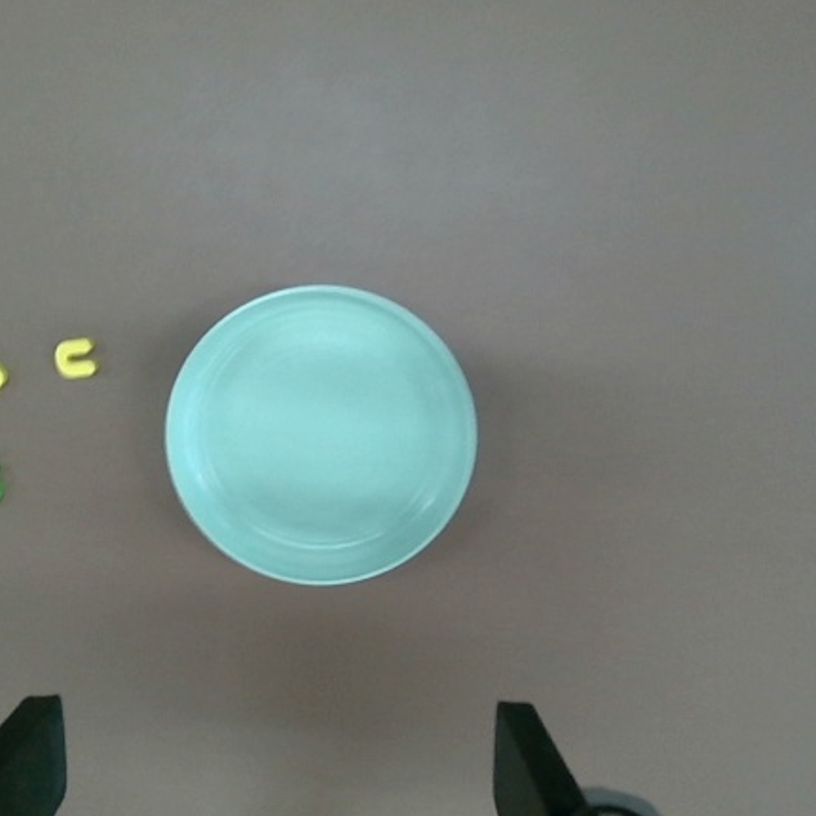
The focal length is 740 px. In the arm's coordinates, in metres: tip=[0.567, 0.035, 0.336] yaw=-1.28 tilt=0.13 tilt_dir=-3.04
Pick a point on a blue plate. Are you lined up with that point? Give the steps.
Blue plate: at (323, 426)
Spot straight below the gripper: (325, 419)
Offset right in the image ≈ -0.001 m
Offset up in the image ≈ -0.005 m
Image right, in the arm's axes = (cos(yaw), sin(yaw)) = (cos(-1.28), sin(-1.28)) = (0.287, -0.958)
Image up, in the arm's axes = (-sin(yaw), cos(yaw)) = (0.958, 0.287)
Move = offset right × image right + offset up × image up = -0.001 × (0.287, -0.958) + (-0.005) × (0.958, 0.287) = (-0.005, 0.000) m
Target = tip + move = (0.567, 0.035) + (-0.005, 0.000) = (0.562, 0.035) m
Length of the move = √((-0.005)² + 0.000²) = 0.005 m
Lined up (within 0.02 m)? 0.005 < 0.02, so yes
